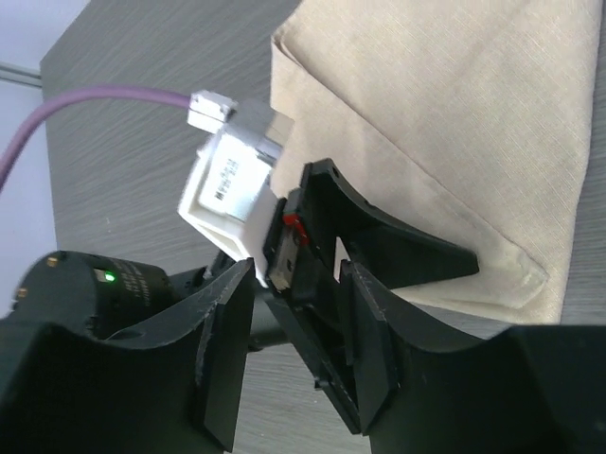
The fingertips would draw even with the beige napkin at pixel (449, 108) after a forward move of 146 millimetres.
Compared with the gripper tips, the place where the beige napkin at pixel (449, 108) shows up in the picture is higher.
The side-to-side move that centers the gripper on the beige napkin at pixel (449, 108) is 103 millimetres right.
